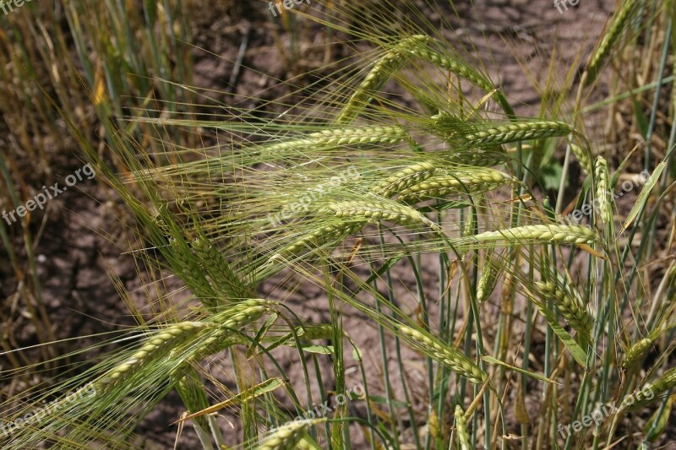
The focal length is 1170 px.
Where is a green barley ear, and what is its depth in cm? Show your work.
Position in the image: (504, 132)
Edges: (437, 131), (574, 129)
Size in pixels = √((574 - 437)² + (131 - 129)²) = 137 px
Actual size ≈ 7.8 cm
Depth = focal length × actual size / size in pixels = 1170 × 7.8 / 137 = 66.6 cm
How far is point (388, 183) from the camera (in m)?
0.657
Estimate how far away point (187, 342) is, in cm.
60.7
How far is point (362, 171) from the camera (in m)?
0.671
